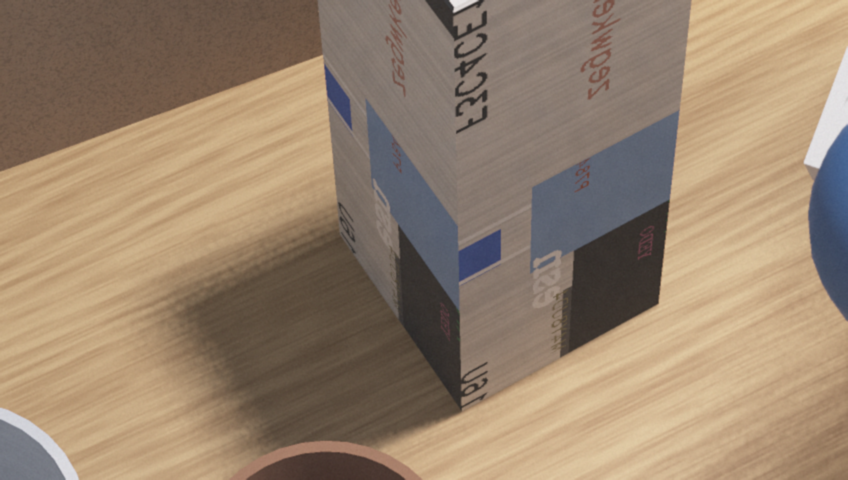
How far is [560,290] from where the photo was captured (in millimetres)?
746

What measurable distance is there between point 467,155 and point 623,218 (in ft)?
0.29

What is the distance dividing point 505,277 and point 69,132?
171 millimetres

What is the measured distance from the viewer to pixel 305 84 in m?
0.84

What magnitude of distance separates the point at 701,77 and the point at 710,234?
0.06 meters

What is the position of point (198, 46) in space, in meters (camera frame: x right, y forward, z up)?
(-0.070, 0.810, 0.060)

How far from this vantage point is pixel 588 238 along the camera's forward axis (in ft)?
2.40

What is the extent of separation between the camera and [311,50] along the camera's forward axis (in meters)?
0.84

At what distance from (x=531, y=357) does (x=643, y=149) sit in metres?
0.09

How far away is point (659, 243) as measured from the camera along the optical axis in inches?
29.83

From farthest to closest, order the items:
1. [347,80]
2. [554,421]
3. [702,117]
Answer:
[702,117] > [554,421] > [347,80]

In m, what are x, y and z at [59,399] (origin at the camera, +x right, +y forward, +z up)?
(-0.108, 0.779, -0.047)

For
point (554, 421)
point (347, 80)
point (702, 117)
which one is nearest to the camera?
point (347, 80)

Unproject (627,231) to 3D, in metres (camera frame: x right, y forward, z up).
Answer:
(0.057, 0.740, 0.002)

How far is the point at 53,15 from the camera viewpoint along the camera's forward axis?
30.27 inches

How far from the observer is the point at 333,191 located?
0.81 meters

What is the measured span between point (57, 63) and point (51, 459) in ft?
0.52

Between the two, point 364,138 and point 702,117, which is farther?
point 702,117

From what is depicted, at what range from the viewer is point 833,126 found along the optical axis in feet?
1.31

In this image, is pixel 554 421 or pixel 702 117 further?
pixel 702 117

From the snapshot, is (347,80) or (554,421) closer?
(347,80)

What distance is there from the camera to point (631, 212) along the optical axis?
73.2 centimetres

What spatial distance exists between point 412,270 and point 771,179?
132 mm
